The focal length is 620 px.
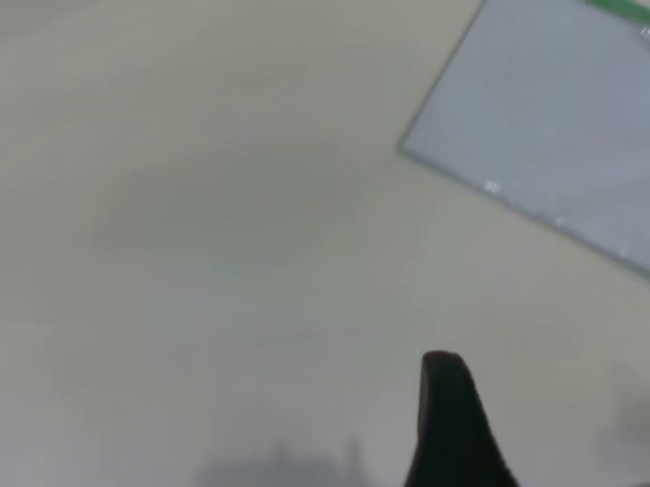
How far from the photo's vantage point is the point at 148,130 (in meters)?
0.549

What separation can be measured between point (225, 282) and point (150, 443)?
0.135m

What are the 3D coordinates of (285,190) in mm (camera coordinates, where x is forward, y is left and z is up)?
(533, 40, 52)

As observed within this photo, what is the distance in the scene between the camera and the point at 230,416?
0.478 m

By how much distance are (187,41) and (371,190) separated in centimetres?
22.1

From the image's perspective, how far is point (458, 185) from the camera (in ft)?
1.751

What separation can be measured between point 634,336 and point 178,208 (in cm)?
38.4

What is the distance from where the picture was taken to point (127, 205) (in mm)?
528

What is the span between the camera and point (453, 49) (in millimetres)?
570

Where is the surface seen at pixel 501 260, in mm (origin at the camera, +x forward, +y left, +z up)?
(515, -140, -8)

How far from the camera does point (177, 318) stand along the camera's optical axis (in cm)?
50.0

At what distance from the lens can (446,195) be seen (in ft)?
1.743

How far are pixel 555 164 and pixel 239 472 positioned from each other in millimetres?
361

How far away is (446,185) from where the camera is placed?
1.752ft

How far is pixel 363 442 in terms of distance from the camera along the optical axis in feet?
1.552

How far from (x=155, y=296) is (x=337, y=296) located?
147 millimetres

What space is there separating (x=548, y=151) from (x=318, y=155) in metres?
0.199

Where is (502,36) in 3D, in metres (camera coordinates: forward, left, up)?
(0.573, -0.155, 0.197)
